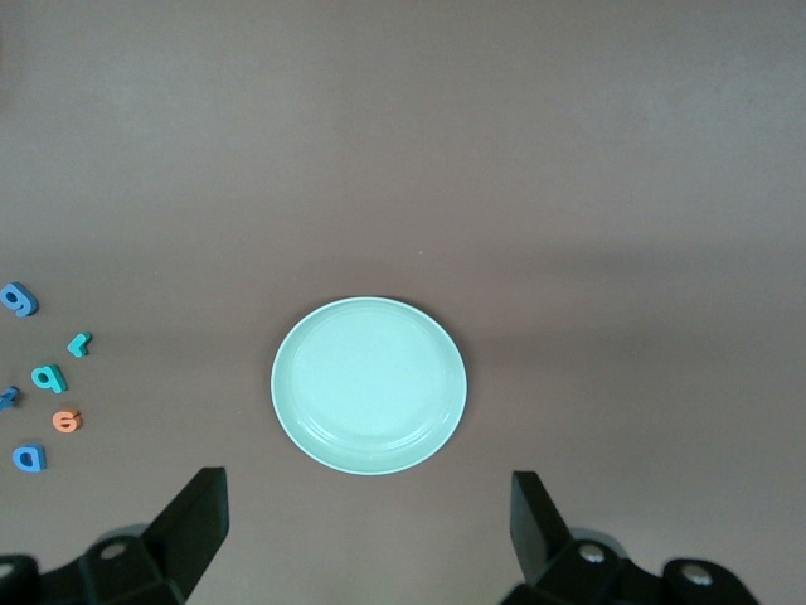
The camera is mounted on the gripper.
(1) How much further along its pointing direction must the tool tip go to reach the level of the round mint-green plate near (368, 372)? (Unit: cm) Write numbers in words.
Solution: Thirty-five centimetres.
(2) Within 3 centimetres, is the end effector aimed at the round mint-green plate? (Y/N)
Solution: N.
